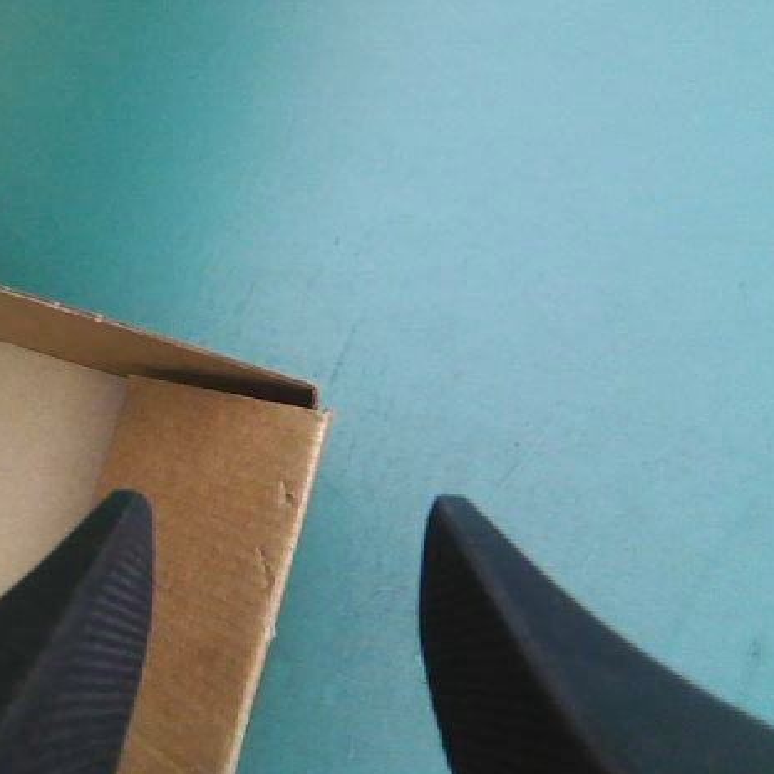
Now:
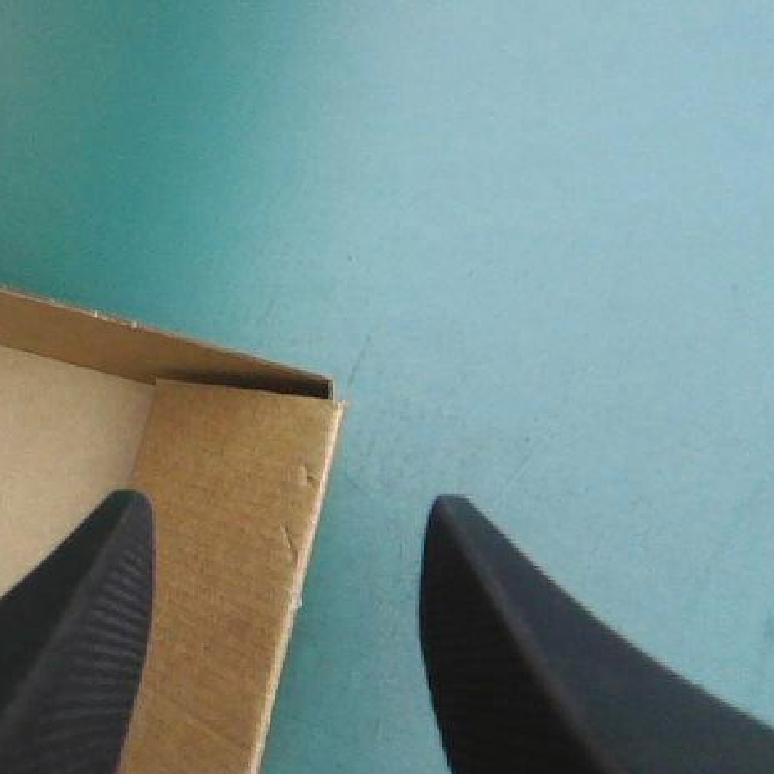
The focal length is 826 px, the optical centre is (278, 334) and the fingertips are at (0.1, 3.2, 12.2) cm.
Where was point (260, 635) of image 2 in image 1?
[231, 666]
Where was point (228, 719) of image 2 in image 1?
[195, 754]
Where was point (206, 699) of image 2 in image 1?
[173, 731]
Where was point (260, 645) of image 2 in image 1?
[230, 677]
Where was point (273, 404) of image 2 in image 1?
[252, 411]
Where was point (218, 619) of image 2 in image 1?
[187, 645]
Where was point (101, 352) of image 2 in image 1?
[65, 343]
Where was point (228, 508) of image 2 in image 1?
[201, 523]
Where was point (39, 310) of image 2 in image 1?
out of view
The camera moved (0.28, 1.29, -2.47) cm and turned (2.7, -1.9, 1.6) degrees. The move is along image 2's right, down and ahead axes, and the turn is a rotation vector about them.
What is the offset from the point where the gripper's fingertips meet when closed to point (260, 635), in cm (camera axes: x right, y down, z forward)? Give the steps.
Match in image 1: (231, 666)
Lens distortion: small
Corrected for the turn = (231, 666) rotated by (-2.7, 1.9, -1.6) degrees = (268, 713)
Shift in y = 713 − 635 = 78 px
Pixels from centre = 713 − 334 = 379 px
Depth = (focal length × move down − pixels from centre × move ahead) / shift = (826 × 1.29 − 379 × (-2.47)) / 78 = (1065.54 − (-936.13)) / 78 = 2001.67 / 78 = 25.7 cm
Right of the camera = (x − centre x) × depth / focal length = (260 − 278) × 25.7 / 826 = -0.6 cm
Down from the camera = (y − centre y) × depth / focal length = (635 − 334) × 25.7 / 826 = 9.4 cm
Offset = (right, down, depth) − fingertips = (-0.6, 9.4, 25.7) − (0.1, 3.2, 12.2) = (-0.7, 6.2, 13.5) cm
Between the fingers? no
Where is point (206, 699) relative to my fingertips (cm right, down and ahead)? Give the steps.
Match in image 1: (173, 731)
Lens distortion: small
Corrected for the turn = (173, 731) rotated by (-2.7, 1.9, -1.6) degrees = (210, 781)
Shift in y = 781 − 699 = 82 px
Pixels from centre = 781 − 334 = 447 px
Depth = (focal length × move down − pixels from centre × move ahead) / shift = (826 × 1.29 − 447 × (-2.47)) / 82 = (1065.54 − (-1104.09)) / 82 = 2169.63 / 82 = 26.5 cm
Right of the camera = (x − centre x) × depth / focal length = (206 − 278) × 26.5 / 826 = -2.3 cm
Down from the camera = (y − centre y) × depth / focal length = (699 − 334) × 26.5 / 826 = 11.7 cm
Offset = (right, down, depth) − fingertips = (-2.3, 11.7, 26.5) − (0.1, 3.2, 12.2) = (-2.4, 8.5, 14.3) cm
Between the fingers? no
